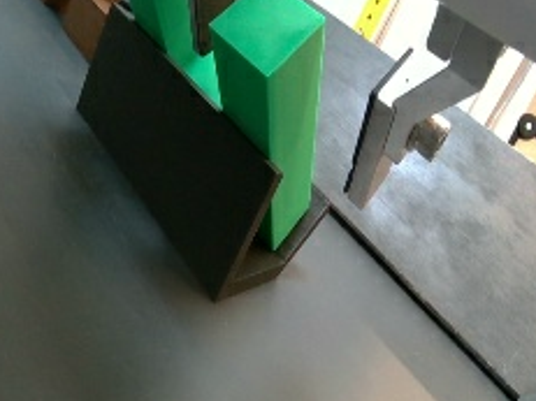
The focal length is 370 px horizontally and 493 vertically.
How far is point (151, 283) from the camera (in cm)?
13.6
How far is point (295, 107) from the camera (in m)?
0.141
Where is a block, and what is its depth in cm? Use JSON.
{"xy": [270, 45], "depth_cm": 12.4}
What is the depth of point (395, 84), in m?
0.102
